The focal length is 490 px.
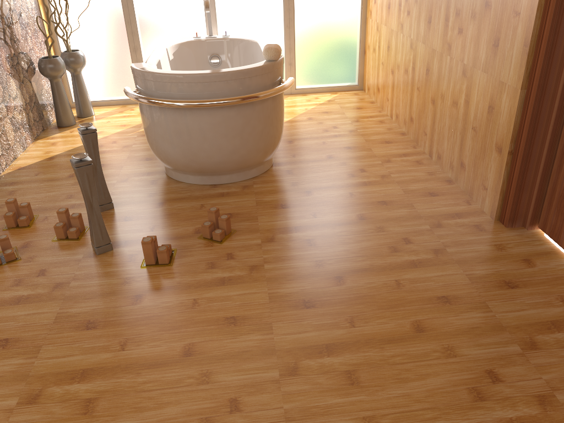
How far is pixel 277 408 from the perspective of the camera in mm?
1490

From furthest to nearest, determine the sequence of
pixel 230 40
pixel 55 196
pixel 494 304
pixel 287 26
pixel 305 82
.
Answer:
pixel 305 82 → pixel 287 26 → pixel 230 40 → pixel 55 196 → pixel 494 304

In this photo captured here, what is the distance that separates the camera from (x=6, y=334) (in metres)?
1.83

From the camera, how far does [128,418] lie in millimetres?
1478

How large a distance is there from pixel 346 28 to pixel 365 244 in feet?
9.31

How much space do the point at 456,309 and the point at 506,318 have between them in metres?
0.18

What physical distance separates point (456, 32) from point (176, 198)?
1.80m

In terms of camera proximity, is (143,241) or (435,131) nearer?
(143,241)

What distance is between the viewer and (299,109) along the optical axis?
421 cm

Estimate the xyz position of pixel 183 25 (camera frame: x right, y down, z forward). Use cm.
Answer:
(-87, -164, 429)

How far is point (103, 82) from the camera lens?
14.6ft

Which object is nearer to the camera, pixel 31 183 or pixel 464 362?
pixel 464 362

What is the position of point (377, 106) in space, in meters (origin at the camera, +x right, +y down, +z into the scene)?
(0.82, -0.90, 4.21)

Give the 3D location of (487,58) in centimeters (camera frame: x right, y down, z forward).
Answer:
(100, -75, 237)

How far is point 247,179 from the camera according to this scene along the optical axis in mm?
2966

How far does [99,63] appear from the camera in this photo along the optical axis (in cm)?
437

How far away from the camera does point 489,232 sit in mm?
2343

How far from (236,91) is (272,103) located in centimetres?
27

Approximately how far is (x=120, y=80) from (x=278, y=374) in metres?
3.64

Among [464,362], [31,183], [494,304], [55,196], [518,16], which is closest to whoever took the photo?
[464,362]

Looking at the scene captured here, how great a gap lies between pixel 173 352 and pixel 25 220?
1329 mm

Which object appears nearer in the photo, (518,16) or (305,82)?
(518,16)

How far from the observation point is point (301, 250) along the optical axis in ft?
7.42
